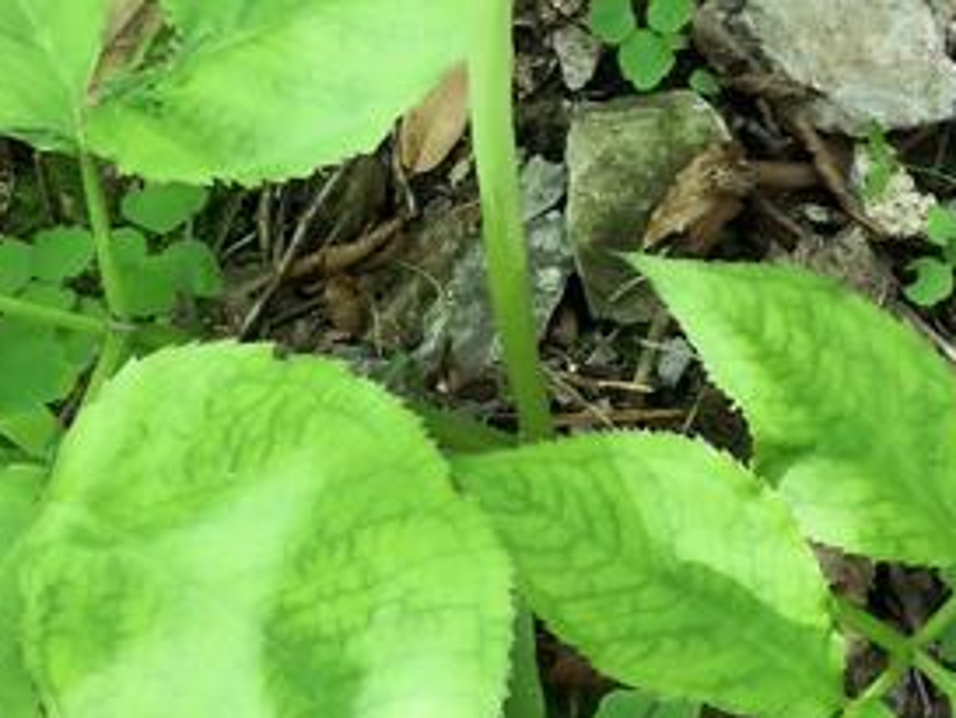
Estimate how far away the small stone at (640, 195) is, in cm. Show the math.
Opposite edges: (647, 95), (647, 314)
Physical span ≈ 4.5 cm
Span in the image = 314 − 95 = 219 px
Focal length ≈ 2570 px
Depth = focal length × physical span ÷ span in the image = 2570 × 4.5 ÷ 219 = 52.8 cm
